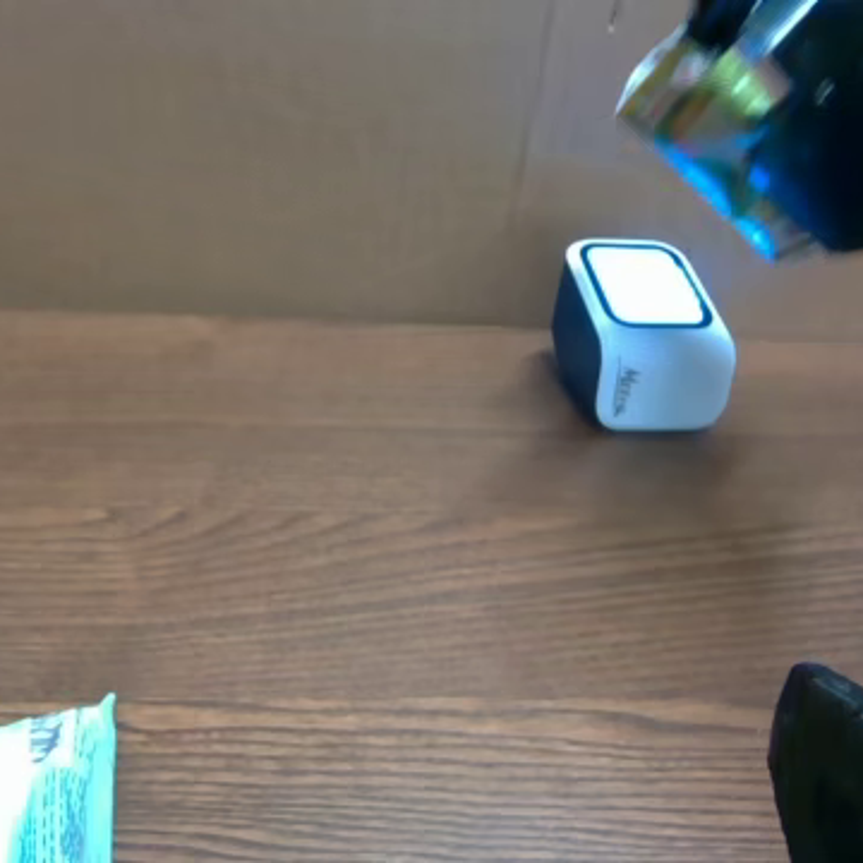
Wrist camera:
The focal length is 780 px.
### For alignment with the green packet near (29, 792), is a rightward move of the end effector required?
no

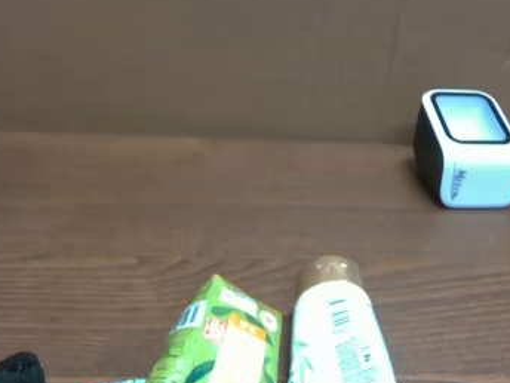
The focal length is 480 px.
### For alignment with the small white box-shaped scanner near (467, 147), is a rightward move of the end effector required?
yes

